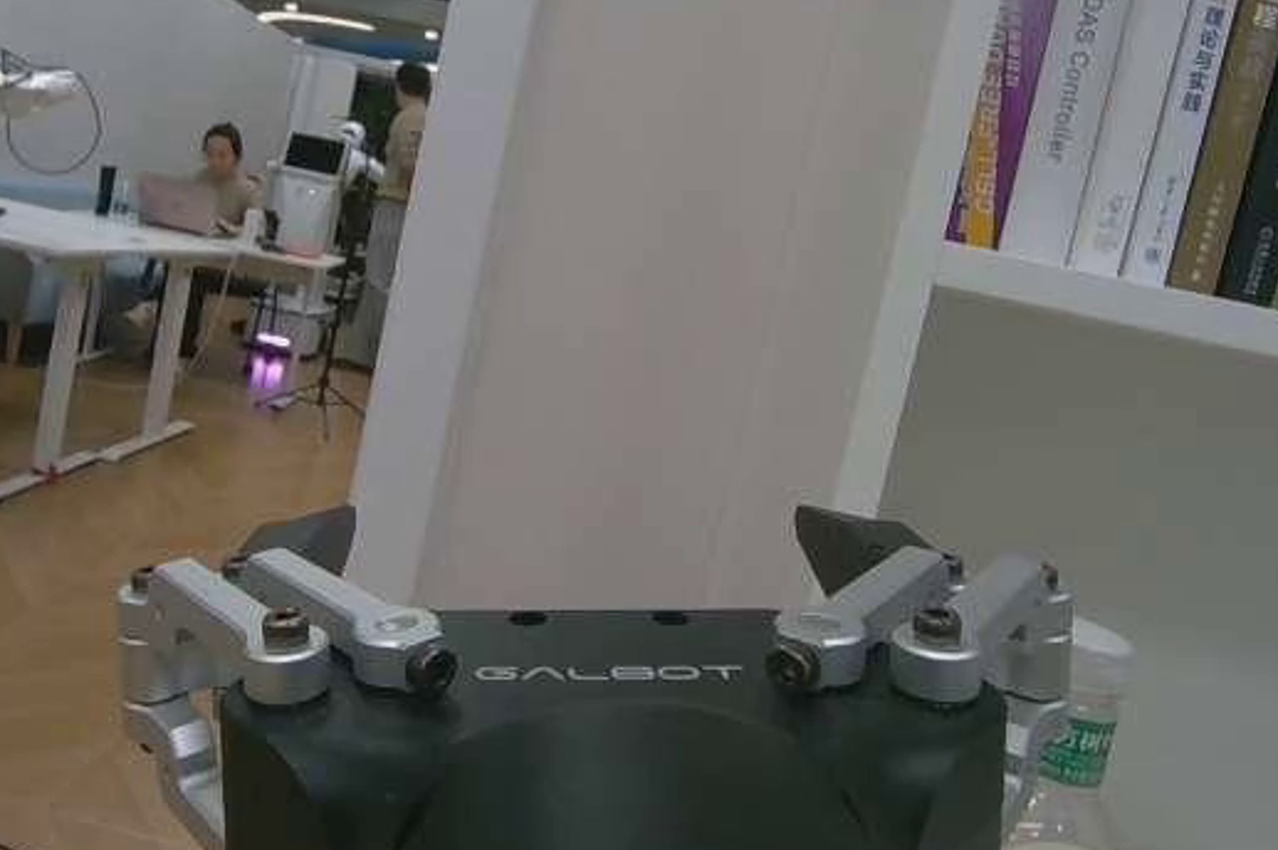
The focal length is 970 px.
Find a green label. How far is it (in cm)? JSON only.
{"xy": [1076, 759], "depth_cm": 37.2}
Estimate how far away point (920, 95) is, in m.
0.401
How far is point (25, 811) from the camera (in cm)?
152.1
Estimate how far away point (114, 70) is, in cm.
519.2
